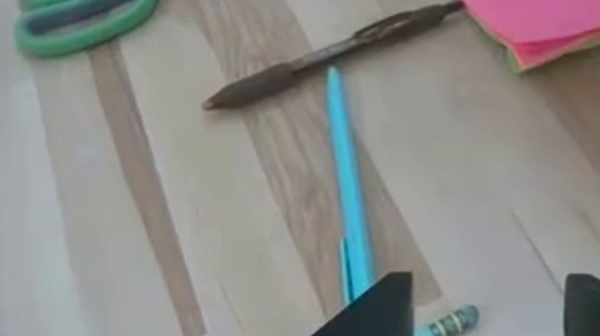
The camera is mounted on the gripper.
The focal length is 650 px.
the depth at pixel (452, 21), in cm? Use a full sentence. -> Pixel (452, 21) is at a depth of 34.1 cm.
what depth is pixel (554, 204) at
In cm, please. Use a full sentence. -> Pixel (554, 204) is at a depth of 26.8 cm.
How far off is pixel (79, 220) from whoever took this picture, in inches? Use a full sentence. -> Pixel (79, 220) appears at a camera distance of 12.1 in.
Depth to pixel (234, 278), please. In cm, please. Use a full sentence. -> The estimated depth of pixel (234, 278) from the camera is 27.7 cm.
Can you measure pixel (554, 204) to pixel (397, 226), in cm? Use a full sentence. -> The actual distance between pixel (554, 204) and pixel (397, 226) is close to 6.9 cm.
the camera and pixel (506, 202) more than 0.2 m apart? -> Yep
